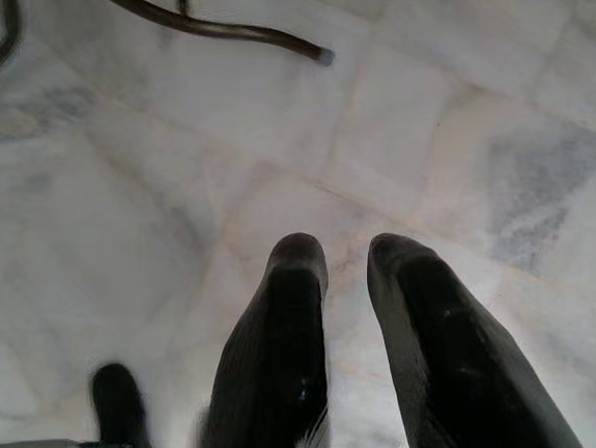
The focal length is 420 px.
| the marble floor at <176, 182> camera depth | 69.8 centimeters |
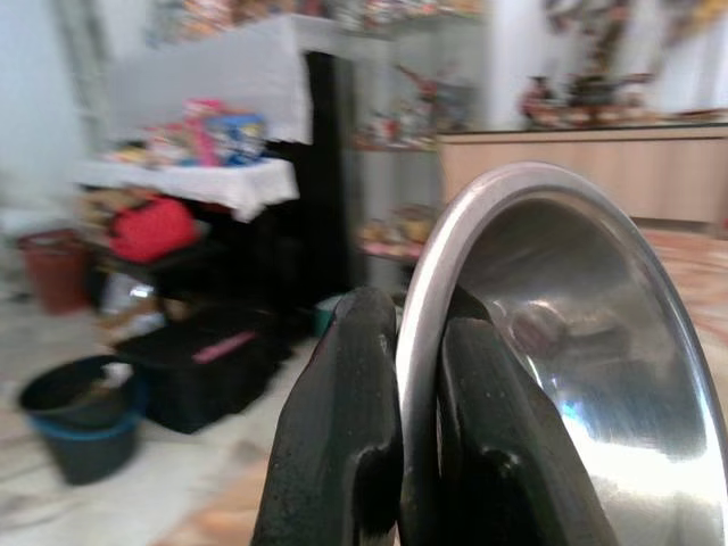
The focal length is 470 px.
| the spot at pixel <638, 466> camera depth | 14.7 centimeters |
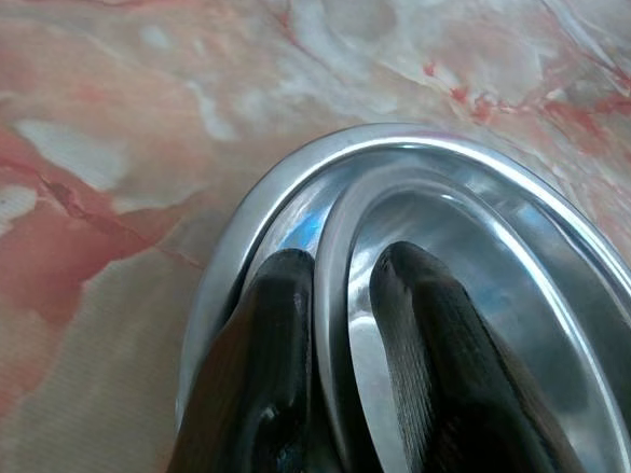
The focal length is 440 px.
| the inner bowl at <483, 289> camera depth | 16.3 centimeters |
